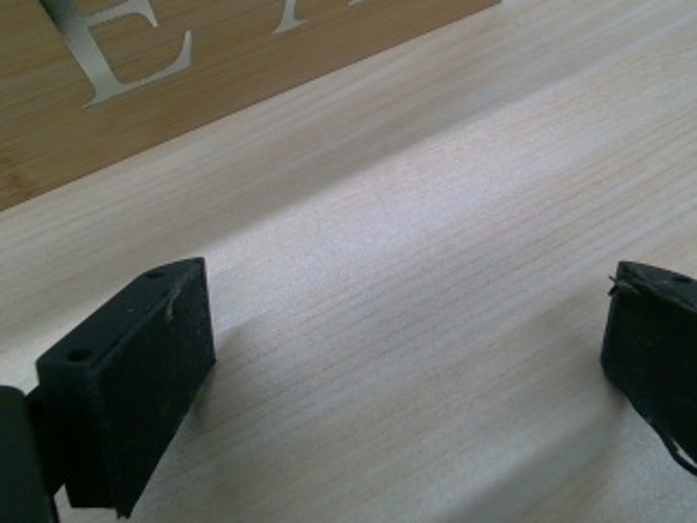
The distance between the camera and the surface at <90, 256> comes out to 117 mm.
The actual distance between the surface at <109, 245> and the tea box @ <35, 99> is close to 35 mm.
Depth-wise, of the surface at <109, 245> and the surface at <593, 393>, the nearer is the surface at <593, 393>.
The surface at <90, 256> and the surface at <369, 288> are 68 mm apart.
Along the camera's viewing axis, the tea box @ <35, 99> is 104 mm out.
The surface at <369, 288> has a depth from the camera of 110 mm.
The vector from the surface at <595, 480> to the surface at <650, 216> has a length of 66 mm.
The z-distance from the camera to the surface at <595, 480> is 90 mm.
